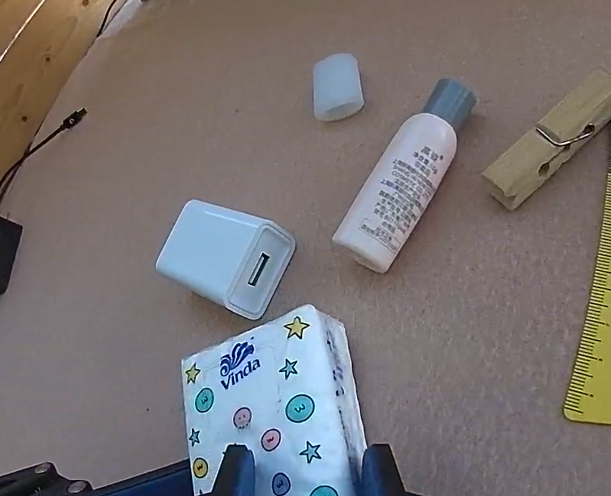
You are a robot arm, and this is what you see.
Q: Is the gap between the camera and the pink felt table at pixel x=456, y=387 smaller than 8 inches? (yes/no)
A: yes
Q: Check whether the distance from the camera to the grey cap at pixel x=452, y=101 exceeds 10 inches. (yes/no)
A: no
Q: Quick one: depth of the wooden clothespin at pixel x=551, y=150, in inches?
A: 5.0 inches
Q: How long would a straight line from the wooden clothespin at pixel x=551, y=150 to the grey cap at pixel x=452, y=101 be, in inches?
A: 1.5 inches
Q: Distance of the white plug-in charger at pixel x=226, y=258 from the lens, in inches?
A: 6.6 inches
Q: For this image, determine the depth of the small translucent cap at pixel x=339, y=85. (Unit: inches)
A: 7.6 inches
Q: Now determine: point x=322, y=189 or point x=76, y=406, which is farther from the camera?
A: point x=76, y=406
